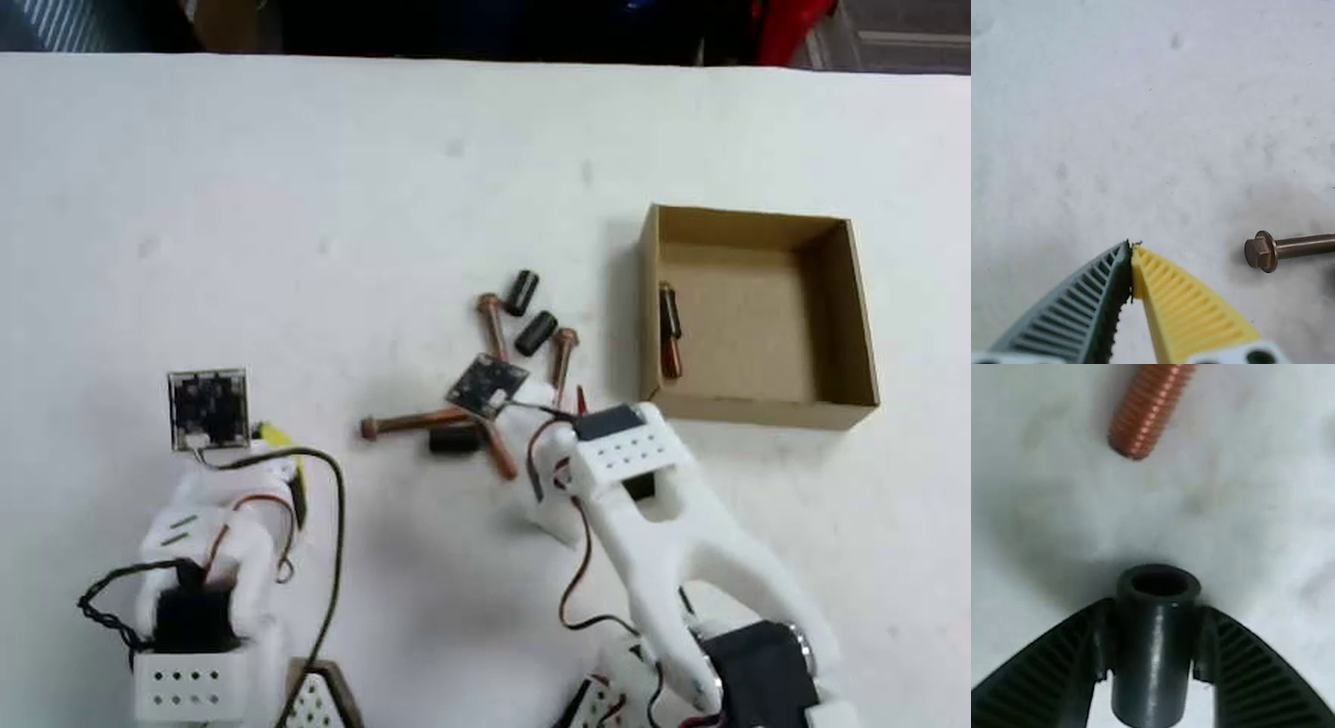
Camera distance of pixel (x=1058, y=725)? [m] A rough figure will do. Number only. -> 0.09
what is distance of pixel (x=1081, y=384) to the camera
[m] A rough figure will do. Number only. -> 0.11
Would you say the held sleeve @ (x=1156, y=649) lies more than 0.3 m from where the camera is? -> No.
